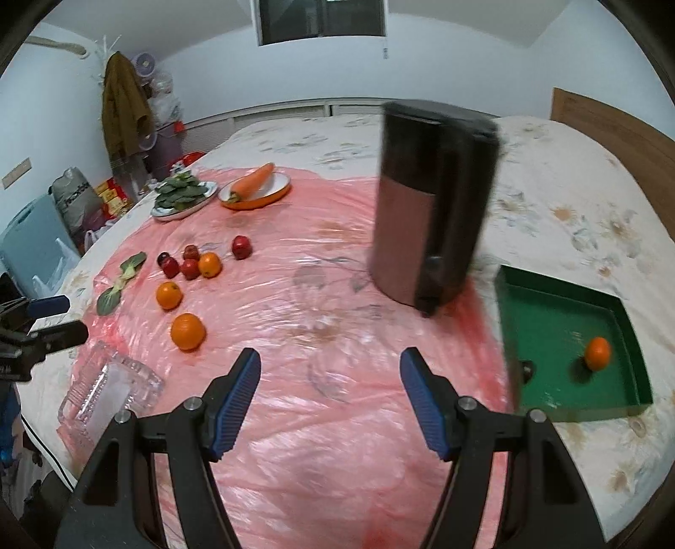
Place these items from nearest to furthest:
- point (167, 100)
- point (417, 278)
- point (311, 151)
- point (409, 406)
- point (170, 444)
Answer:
1. point (170, 444)
2. point (409, 406)
3. point (417, 278)
4. point (311, 151)
5. point (167, 100)

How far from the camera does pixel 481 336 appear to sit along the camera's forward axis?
26.2 cm

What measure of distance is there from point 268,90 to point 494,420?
2.185 meters

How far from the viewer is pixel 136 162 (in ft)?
4.645

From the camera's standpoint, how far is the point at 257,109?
1.662 m

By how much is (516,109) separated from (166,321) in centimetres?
234.4

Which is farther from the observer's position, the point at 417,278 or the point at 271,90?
the point at 271,90

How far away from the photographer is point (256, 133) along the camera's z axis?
3.443 ft

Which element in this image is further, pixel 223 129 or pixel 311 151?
pixel 223 129

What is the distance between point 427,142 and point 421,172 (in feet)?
0.102

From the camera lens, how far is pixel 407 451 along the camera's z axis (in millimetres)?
174

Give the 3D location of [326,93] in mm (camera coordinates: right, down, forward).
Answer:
(-28, -1403, 1546)

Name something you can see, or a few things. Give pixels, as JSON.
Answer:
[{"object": "tray", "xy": [633, 338]}]

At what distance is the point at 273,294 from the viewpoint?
330mm

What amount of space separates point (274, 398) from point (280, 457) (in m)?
0.058

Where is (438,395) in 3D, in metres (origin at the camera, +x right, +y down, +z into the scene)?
(0.038, 0.039, 0.078)

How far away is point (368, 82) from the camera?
57.00 inches

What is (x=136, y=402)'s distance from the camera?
215mm
